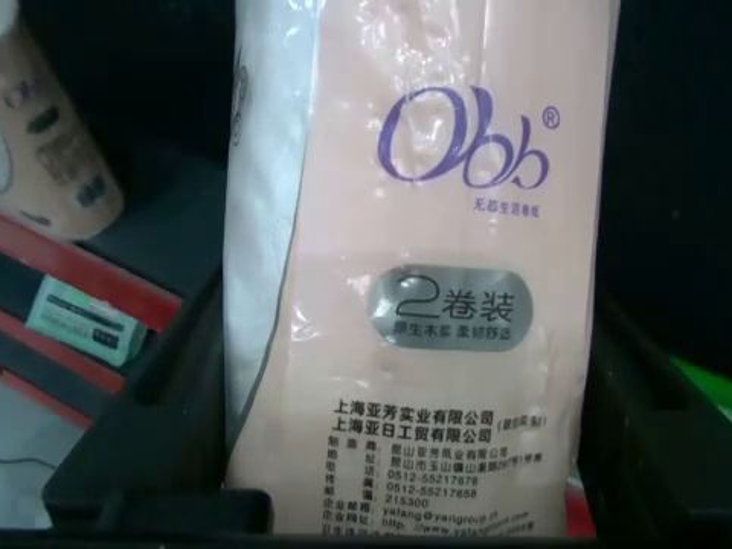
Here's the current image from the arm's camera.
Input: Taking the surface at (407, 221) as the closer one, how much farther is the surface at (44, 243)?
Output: approx. 0.342 m
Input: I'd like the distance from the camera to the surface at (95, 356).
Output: approx. 0.768 m
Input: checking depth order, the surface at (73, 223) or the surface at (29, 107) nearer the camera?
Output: the surface at (29, 107)
